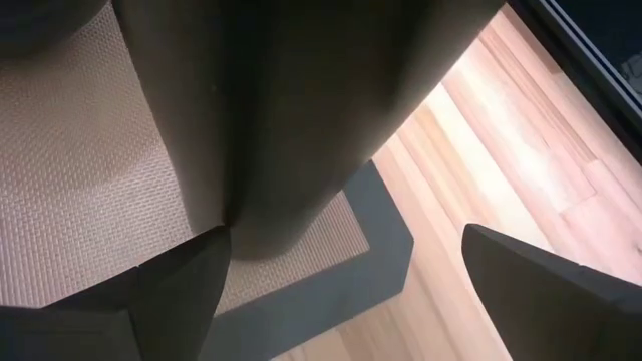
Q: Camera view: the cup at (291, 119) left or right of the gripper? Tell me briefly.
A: From the hand's current position, the cup at (291, 119) is to the left.
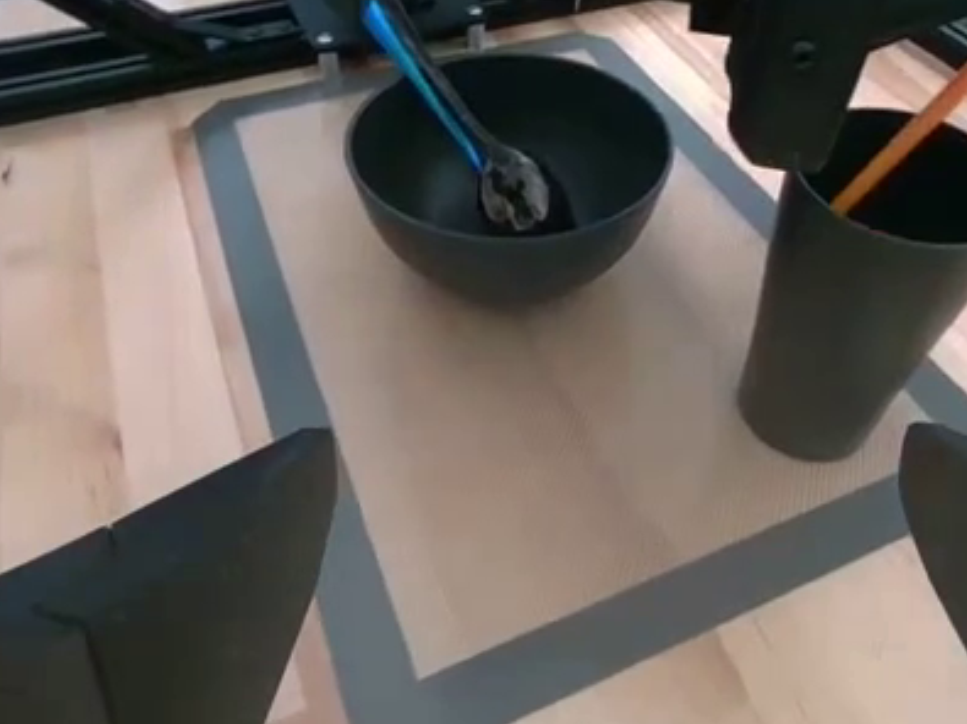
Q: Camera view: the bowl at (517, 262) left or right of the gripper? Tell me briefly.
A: From the hand's current position, the bowl at (517, 262) is to the left.
